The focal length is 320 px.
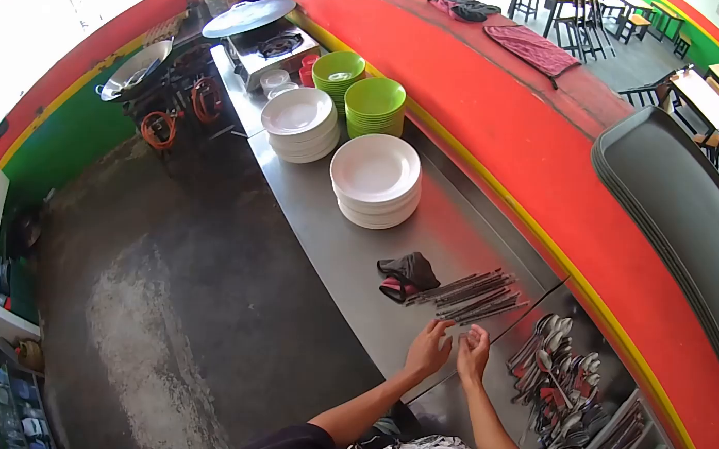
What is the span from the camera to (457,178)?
922mm

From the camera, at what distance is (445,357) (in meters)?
0.58

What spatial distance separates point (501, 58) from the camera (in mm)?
582

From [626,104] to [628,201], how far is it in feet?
1.32

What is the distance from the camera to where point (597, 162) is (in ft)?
1.27

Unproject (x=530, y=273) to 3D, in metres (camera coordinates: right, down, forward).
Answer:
(0.448, 0.134, 0.743)

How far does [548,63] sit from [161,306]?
2.19m

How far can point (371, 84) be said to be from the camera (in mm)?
847

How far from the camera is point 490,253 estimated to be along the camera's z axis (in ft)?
2.61

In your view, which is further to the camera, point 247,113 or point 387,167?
point 247,113

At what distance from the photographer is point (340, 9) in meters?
1.03

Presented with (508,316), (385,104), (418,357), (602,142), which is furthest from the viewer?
(385,104)

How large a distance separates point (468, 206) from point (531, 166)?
0.874 feet

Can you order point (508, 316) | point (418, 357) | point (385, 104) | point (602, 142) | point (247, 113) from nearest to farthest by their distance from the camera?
point (602, 142) < point (418, 357) < point (508, 316) < point (385, 104) < point (247, 113)

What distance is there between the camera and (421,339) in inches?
23.30

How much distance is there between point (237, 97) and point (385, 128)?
0.79 m

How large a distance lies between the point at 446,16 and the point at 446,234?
60.9cm

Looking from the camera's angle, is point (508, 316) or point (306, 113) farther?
point (306, 113)

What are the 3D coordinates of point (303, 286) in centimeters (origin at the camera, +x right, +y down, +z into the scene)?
(-28.4, 31.0, 155.4)

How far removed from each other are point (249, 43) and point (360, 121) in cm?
92.6

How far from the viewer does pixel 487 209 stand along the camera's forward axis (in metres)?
0.85

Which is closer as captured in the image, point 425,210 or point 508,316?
point 508,316

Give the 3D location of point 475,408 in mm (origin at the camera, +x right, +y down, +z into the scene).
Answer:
(204, 343, 482)
